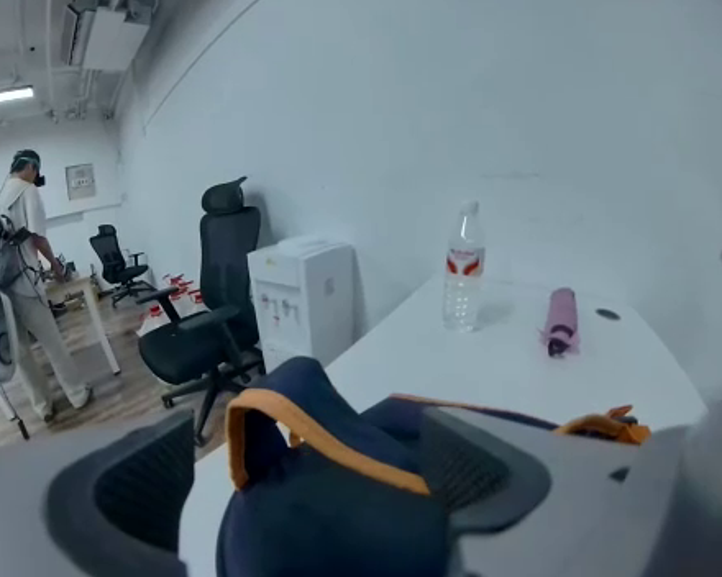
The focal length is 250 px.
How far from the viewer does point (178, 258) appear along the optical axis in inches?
77.69

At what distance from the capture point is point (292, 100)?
0.88 metres

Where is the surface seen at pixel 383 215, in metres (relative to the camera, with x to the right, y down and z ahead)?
(0.081, -0.254, 0.856)

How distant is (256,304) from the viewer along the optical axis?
2.961 ft

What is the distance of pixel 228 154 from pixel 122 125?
3241 mm

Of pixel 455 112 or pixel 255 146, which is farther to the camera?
pixel 255 146

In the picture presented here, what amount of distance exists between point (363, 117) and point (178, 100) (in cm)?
172.4

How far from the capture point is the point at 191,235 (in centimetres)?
169.1

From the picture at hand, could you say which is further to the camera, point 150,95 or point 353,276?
point 150,95

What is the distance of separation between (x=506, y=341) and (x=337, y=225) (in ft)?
2.41

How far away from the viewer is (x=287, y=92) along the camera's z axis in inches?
34.31

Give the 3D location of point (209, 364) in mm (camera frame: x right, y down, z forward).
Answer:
(-599, 312, 846)

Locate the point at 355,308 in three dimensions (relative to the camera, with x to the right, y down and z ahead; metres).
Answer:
(-0.022, 0.085, 1.027)

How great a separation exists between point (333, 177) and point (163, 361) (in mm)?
1003

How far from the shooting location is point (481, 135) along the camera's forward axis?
0.62 metres

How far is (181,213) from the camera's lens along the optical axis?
1.70 metres

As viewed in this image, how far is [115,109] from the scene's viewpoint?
2.14 metres

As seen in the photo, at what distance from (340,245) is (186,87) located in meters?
1.77

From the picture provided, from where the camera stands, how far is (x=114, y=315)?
208.3cm

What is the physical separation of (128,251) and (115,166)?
1.46 m

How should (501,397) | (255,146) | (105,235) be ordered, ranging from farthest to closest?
(105,235) > (255,146) > (501,397)

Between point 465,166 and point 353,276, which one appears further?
point 353,276

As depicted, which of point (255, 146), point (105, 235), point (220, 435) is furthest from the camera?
point (105, 235)
